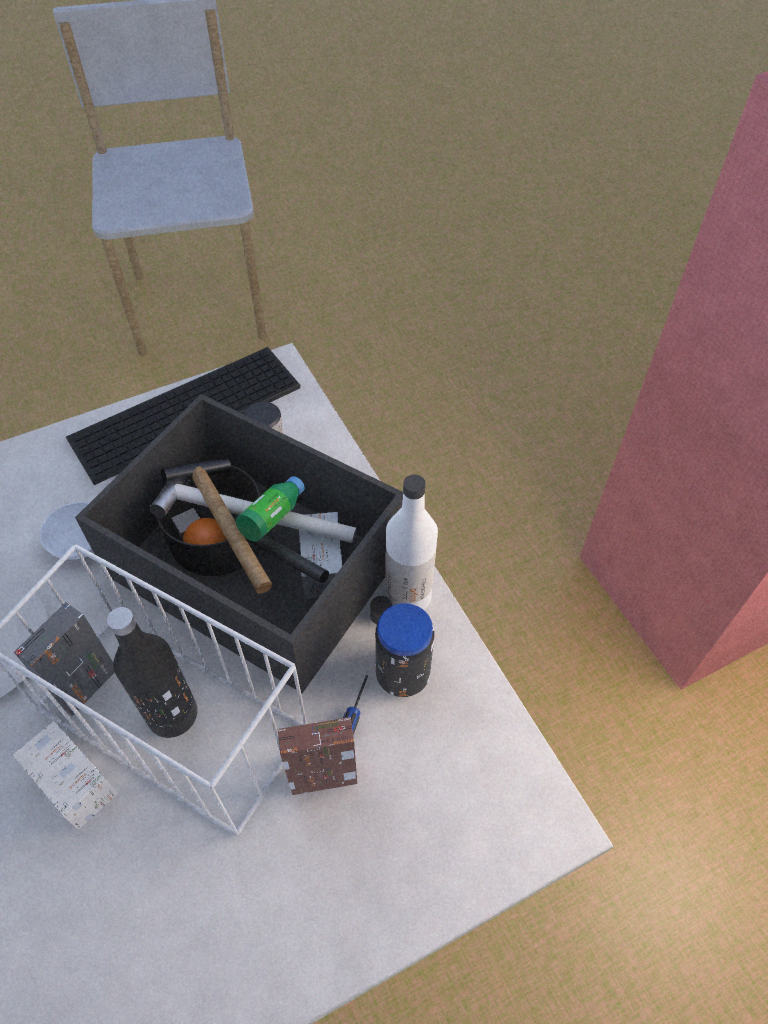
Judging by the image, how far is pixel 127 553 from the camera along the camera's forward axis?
1.214 metres

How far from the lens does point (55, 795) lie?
1.087 metres

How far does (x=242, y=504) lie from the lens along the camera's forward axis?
1.299 meters

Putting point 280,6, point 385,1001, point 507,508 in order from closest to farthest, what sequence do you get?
point 385,1001 < point 507,508 < point 280,6

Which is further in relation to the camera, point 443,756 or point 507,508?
point 507,508

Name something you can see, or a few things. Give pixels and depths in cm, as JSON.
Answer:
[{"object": "box", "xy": [67, 656], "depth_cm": 113.7}, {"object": "keyboard", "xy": [154, 414], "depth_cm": 155.7}]

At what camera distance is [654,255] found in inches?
113.30

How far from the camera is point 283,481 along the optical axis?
1420 mm

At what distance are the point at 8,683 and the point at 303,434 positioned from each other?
661 millimetres

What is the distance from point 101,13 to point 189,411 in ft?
4.739

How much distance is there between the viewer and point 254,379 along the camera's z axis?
1.609 meters

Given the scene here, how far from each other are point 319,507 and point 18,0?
4013mm

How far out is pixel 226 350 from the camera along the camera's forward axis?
8.508ft

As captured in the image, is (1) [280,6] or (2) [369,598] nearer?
(2) [369,598]

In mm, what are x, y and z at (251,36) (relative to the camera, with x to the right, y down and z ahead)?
(-621, -2230, 3821)

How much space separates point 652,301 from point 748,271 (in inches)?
60.57

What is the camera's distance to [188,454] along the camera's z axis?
1.406 metres

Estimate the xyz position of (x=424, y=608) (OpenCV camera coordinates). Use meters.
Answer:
(0.066, 0.157, 1.327)
